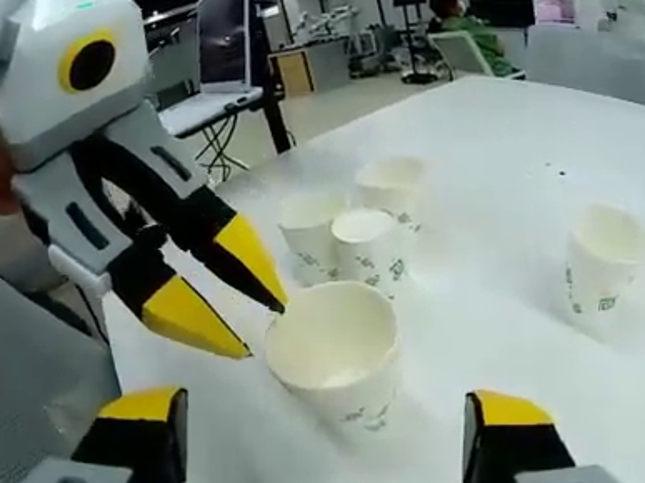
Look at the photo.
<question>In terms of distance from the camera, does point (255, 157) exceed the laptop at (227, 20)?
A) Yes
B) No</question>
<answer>A</answer>
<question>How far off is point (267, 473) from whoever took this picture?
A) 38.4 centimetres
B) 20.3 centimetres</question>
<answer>B</answer>
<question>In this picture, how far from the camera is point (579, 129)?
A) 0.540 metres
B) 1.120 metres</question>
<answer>A</answer>
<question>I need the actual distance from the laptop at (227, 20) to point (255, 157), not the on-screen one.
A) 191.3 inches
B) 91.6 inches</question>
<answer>B</answer>
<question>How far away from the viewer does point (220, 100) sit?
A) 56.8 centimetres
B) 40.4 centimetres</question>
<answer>A</answer>
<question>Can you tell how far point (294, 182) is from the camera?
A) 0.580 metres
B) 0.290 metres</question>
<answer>A</answer>
